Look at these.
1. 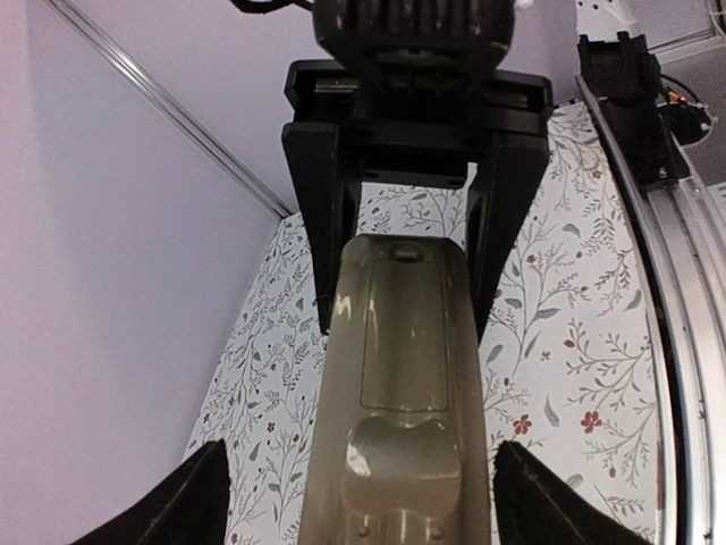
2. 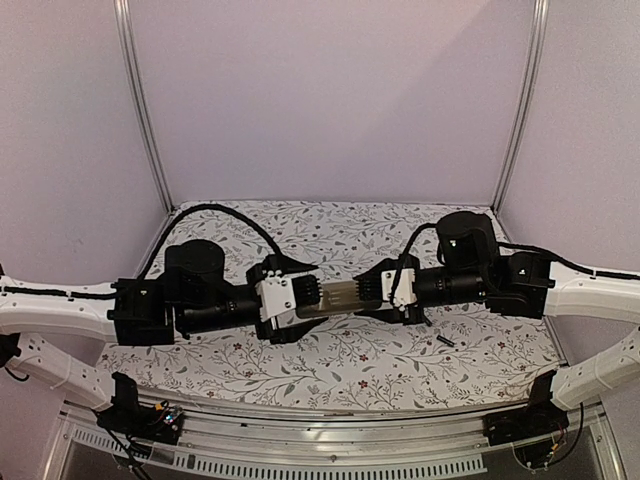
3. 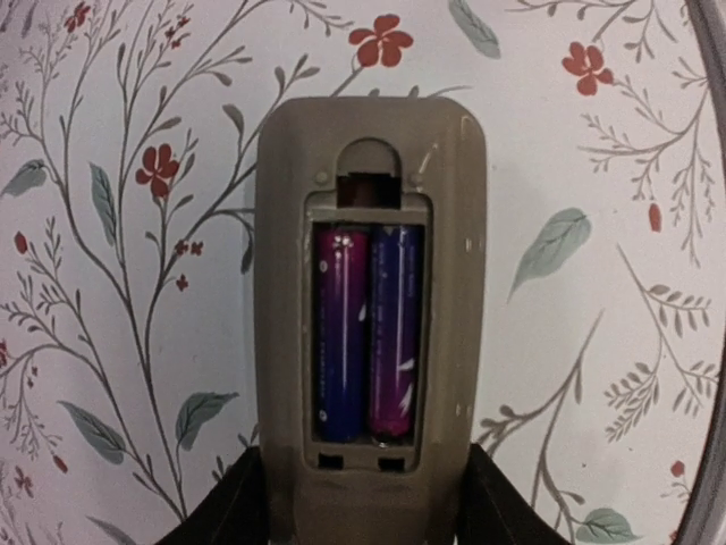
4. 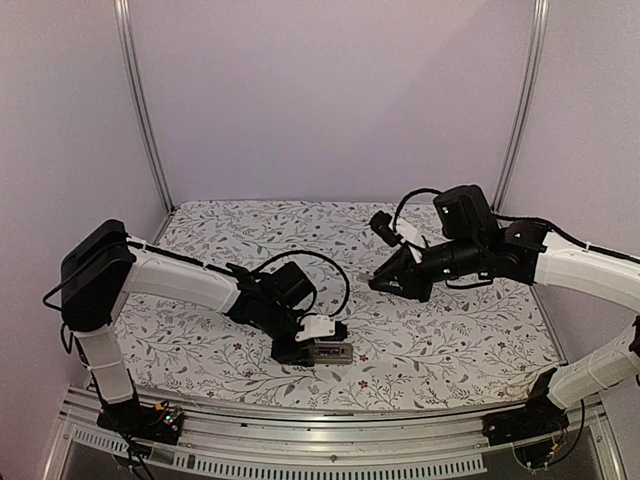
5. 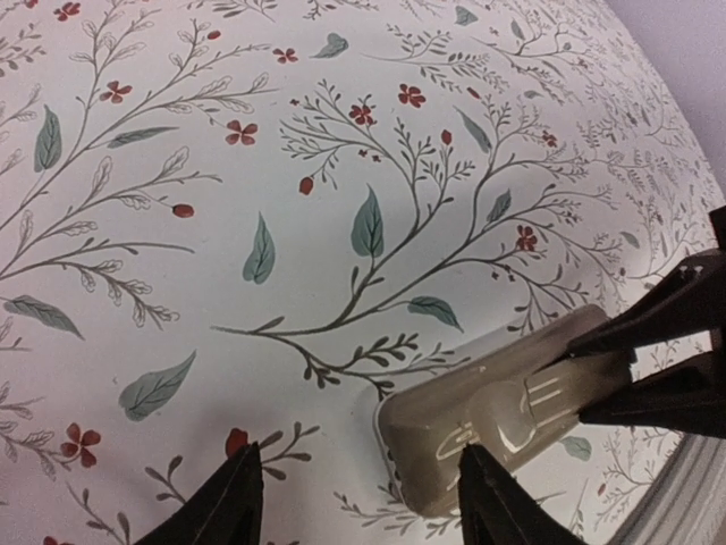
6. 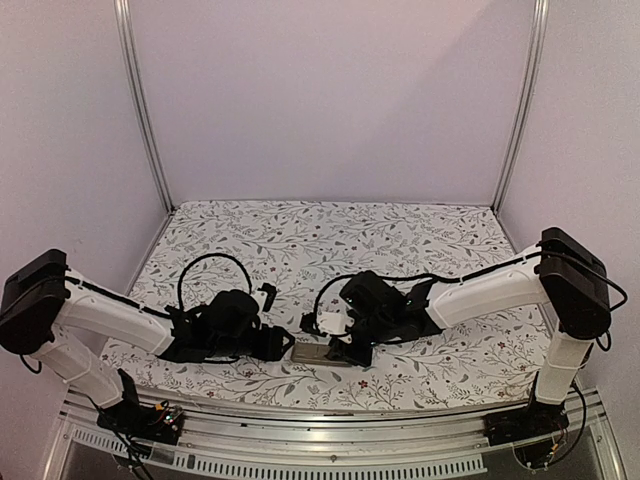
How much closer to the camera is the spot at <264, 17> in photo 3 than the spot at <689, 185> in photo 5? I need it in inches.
9.0 inches
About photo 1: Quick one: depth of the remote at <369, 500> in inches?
3.0 inches
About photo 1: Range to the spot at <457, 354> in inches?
4.3 inches
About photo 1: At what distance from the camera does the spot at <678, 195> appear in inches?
12.3 inches
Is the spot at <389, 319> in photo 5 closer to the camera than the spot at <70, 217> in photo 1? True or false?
true
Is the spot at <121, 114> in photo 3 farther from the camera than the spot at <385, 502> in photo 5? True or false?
false
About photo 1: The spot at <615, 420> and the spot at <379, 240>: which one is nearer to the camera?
the spot at <379, 240>
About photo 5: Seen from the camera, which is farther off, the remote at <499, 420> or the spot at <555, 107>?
the spot at <555, 107>
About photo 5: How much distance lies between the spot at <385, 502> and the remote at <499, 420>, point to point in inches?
2.0 inches
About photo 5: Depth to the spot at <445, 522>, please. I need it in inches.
5.1 inches
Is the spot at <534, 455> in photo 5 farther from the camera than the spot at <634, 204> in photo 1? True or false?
false
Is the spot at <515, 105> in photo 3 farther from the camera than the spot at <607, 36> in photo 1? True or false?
false
